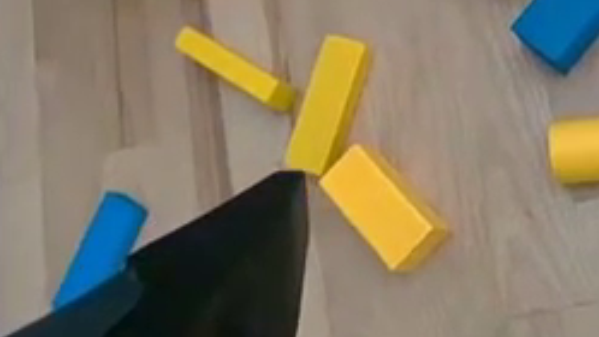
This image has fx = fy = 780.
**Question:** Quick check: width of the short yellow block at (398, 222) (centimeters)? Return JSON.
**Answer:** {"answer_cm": 3.2}

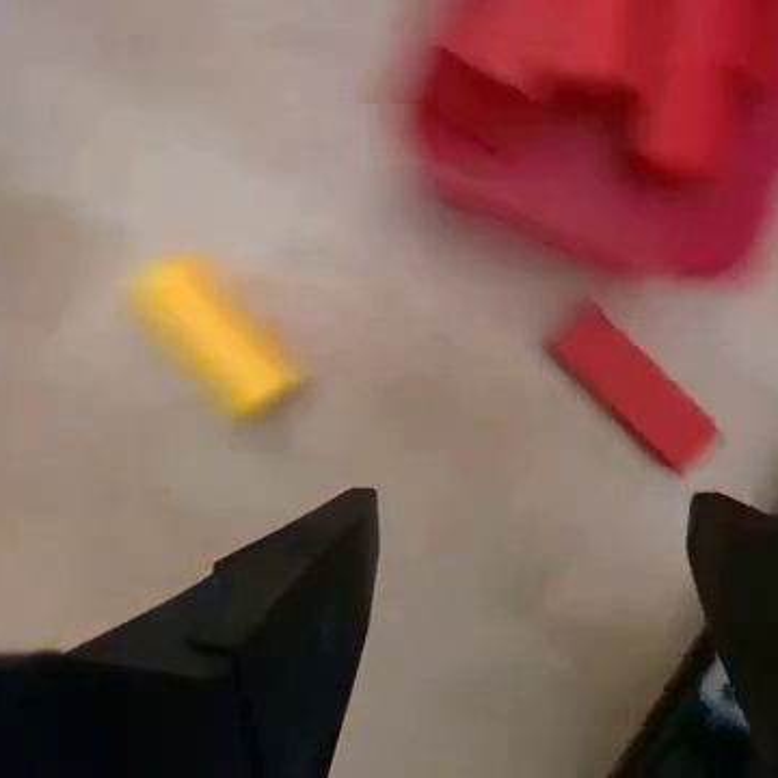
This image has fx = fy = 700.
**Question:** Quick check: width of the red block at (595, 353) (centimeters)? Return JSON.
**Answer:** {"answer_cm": 2.6}

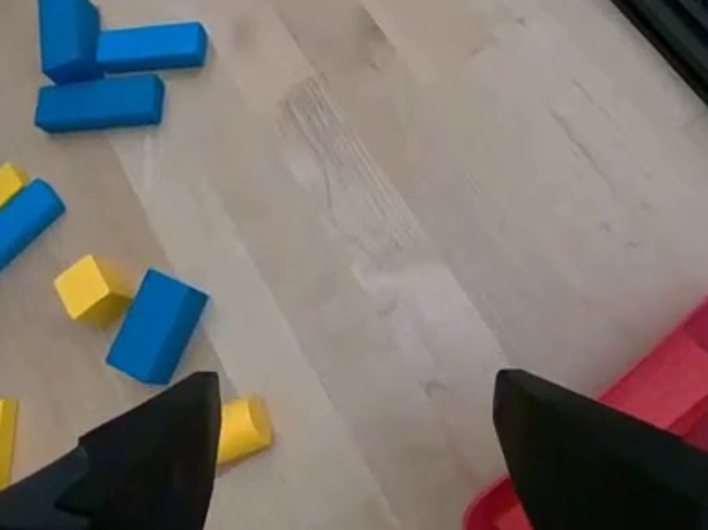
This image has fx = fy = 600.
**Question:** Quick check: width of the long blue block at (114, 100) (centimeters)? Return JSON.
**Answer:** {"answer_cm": 3.4}

